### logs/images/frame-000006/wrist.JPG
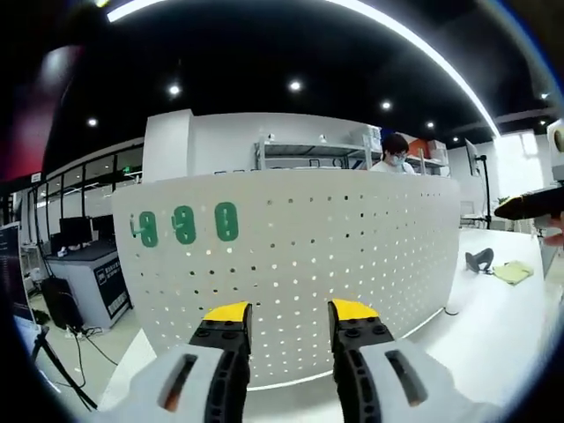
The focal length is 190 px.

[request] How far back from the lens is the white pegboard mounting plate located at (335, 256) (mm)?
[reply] Approximately 243 mm
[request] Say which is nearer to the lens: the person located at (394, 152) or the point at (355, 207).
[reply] The point at (355, 207)
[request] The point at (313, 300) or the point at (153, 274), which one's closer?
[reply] The point at (153, 274)
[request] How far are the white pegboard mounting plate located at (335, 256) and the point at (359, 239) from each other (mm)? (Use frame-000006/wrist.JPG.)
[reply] Approximately 45 mm
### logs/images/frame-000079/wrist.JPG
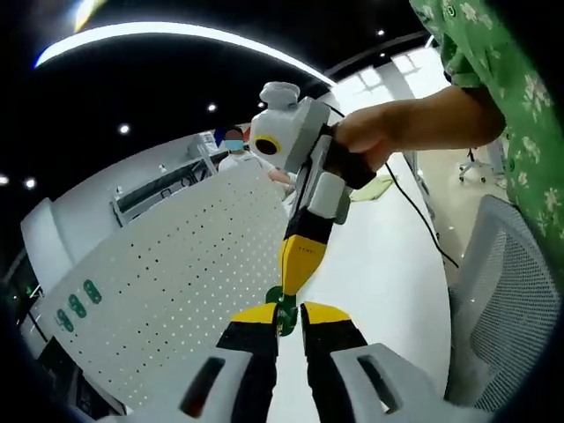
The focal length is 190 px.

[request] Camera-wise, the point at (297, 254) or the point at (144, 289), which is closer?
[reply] The point at (297, 254)
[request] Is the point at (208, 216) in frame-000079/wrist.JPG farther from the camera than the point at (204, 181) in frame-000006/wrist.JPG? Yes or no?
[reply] Yes
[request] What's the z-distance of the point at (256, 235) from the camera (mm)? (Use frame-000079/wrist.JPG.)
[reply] Approximately 484 mm
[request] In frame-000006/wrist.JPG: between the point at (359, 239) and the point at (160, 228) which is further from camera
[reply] The point at (359, 239)
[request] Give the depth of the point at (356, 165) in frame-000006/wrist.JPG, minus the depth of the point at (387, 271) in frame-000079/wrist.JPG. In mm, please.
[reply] 2644 mm
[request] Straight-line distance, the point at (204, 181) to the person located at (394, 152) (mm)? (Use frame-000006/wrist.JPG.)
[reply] Approximately 1548 mm
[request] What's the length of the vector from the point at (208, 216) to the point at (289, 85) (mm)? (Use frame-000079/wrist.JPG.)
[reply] Approximately 331 mm
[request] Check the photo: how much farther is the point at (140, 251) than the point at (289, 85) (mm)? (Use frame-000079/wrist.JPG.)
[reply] Approximately 118 mm
